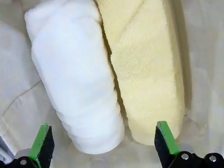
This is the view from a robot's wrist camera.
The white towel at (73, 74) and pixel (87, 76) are 0.6 inches apart.
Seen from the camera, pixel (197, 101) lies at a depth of 9.9 inches.
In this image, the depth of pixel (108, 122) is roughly 9.3 inches.
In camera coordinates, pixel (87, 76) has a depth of 8.1 inches.
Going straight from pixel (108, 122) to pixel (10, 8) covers 7.7 inches.
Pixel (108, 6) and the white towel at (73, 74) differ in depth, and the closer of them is pixel (108, 6).
